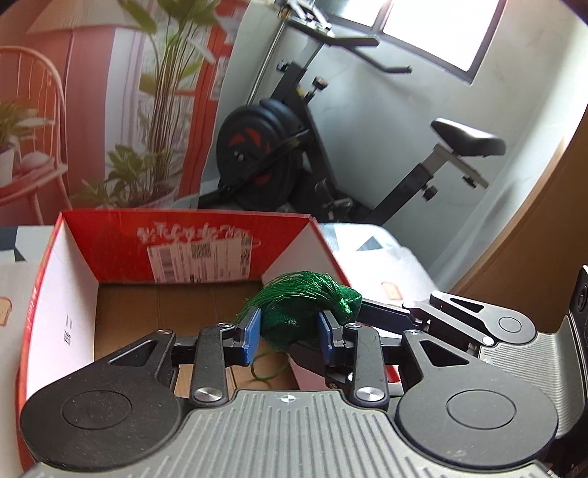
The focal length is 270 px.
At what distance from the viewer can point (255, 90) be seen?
1.22m

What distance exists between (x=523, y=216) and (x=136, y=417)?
600mm

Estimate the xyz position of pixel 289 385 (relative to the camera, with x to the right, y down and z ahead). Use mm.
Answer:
(1, 164, 301)

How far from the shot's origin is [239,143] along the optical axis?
3.738 ft

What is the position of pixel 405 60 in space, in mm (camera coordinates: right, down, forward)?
(469, -753, 841)

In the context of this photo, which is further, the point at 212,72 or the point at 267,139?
the point at 267,139

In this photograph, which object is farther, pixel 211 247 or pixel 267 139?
pixel 267 139

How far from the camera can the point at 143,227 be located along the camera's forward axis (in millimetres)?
276

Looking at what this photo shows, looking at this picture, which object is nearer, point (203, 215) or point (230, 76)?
point (203, 215)

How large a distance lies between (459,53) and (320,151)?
839 mm

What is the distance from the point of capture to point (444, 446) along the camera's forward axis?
0.04 meters

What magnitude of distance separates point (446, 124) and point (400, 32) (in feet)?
2.34

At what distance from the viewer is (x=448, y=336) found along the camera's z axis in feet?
0.48

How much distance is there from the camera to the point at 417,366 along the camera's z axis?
2.76 inches

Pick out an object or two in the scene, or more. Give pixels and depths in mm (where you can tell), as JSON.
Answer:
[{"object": "black exercise bike", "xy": [279, 147], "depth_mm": 1003}, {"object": "open red cardboard box", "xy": [121, 239], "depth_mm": 274}, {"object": "light patterned tablecloth", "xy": [15, 287]}, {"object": "tassel", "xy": [294, 313], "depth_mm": 150}]

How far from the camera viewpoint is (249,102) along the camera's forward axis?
1.25 m

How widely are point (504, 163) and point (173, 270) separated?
3.458 ft

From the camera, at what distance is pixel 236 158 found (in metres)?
1.18
